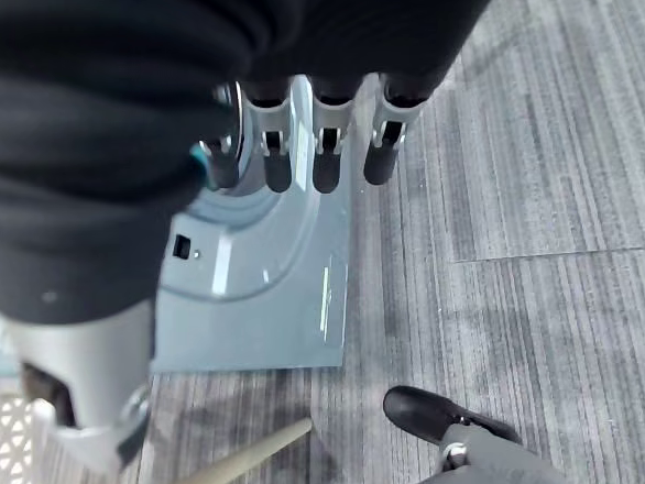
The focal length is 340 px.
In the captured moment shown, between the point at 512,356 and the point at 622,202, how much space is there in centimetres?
30.0

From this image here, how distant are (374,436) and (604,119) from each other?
26.24 inches

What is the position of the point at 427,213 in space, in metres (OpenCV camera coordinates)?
(0.198, -0.052, 0.652)

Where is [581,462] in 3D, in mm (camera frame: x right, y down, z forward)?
(372, 317, 478)

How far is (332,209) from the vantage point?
622mm

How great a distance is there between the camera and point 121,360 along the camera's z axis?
73 mm

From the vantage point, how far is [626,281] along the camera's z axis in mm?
519

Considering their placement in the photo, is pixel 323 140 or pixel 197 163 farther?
pixel 323 140

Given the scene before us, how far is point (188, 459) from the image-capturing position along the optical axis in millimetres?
700

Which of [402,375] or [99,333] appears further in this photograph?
[402,375]

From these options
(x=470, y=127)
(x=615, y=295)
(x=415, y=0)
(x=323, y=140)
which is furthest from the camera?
(x=470, y=127)

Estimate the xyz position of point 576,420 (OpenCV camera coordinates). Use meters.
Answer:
(0.372, 0.263, 0.494)

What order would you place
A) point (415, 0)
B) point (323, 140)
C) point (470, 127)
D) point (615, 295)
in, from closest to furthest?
point (415, 0) → point (323, 140) → point (615, 295) → point (470, 127)

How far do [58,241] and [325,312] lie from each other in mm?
507

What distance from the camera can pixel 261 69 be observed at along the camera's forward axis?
0.075m

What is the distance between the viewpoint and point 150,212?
0.060 metres

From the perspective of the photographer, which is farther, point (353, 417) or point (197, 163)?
point (353, 417)

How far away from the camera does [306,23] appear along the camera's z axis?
0.062 m

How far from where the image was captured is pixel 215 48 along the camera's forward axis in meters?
0.052

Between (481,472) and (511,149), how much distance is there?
0.551m

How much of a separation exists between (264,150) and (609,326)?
1.954ft

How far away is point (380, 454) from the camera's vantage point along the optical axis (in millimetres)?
570

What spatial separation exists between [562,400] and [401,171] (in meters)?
0.471
